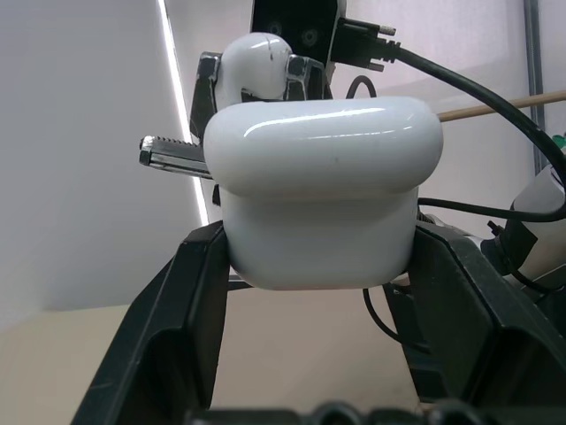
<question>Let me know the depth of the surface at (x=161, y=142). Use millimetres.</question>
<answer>about 136 mm</answer>
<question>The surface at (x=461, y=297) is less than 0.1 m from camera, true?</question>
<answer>yes</answer>
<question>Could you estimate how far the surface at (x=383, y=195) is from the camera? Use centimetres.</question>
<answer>about 7.5 cm</answer>
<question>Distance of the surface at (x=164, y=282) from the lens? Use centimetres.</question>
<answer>about 6.7 cm</answer>
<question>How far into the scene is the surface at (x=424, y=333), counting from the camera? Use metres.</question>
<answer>about 0.083 m</answer>
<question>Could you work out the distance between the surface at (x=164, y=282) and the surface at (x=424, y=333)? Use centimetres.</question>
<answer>about 6.1 cm</answer>
